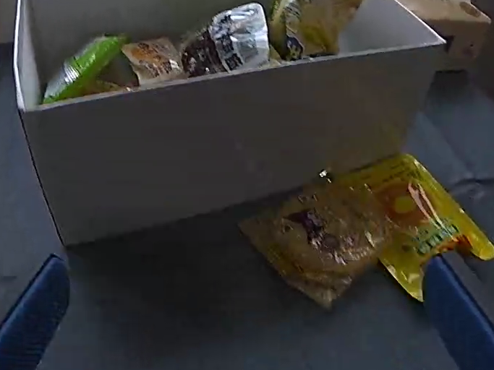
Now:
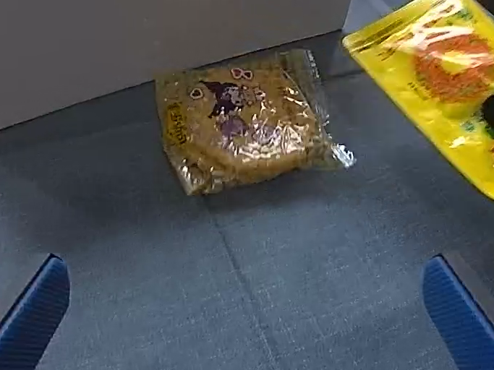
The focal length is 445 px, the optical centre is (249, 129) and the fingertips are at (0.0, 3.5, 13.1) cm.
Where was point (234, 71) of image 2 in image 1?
[312, 198]
